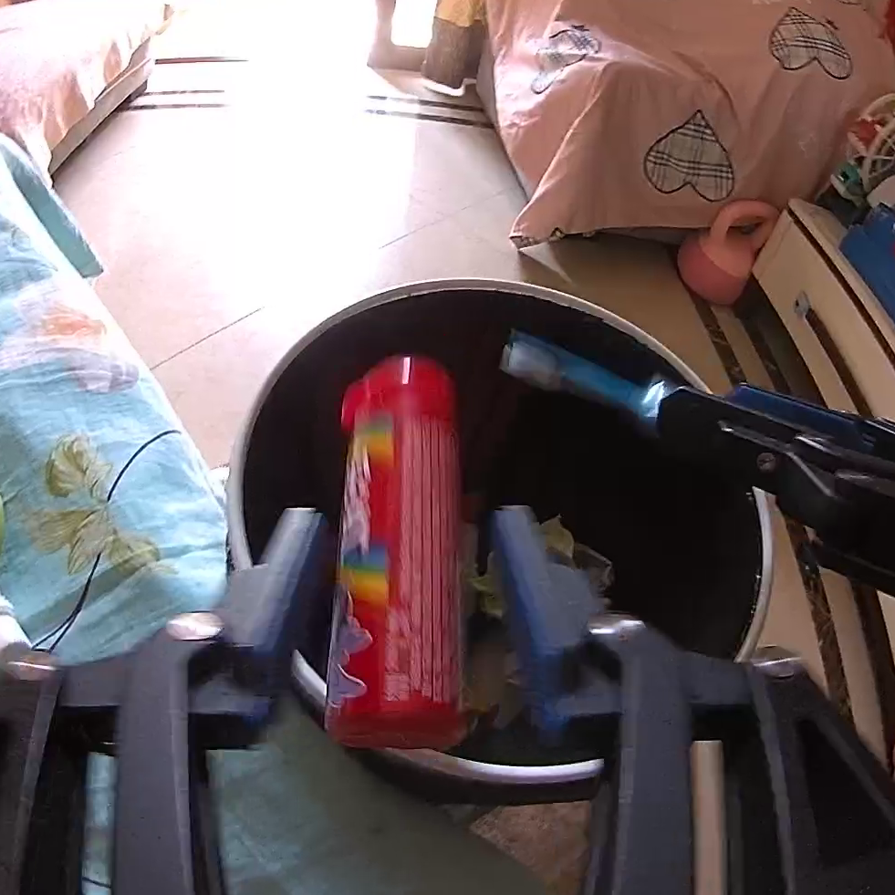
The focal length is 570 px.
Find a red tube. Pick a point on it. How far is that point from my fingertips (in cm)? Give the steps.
Where the fingertips would meet: at (401, 527), depth ≈ 13.1 cm
Red tube: at (397, 557), depth ≈ 9.7 cm
Forward = object depth - fingertip depth = 9.7 - 13.1 = -3.4 cm
Right of the fingertips ≈ -0.1 cm
Down from the fingertips ≈ -0.3 cm
Total distance = √(forward² + right² + down²) = √((-3.4)² + (-0.1)² + (-0.3)²) = 3.4 cm
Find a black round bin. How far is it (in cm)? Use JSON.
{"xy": [762, 512], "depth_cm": 18.2}
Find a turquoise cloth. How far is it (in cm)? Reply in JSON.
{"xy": [64, 366], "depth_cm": 21.6}
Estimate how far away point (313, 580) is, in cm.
9.9
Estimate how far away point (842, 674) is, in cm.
58.8
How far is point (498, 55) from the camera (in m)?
1.268
